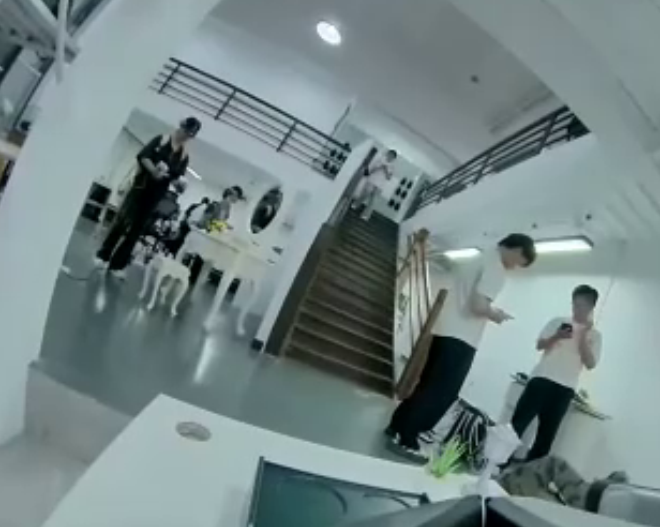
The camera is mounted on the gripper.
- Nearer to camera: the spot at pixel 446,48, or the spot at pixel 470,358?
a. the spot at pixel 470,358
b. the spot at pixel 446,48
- a
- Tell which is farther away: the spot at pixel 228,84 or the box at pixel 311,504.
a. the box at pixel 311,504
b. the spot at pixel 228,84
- b
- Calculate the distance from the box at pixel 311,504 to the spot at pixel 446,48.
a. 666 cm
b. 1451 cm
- a
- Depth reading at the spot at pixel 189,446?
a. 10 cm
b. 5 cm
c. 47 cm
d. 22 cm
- c
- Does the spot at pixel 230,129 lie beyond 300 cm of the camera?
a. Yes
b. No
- a
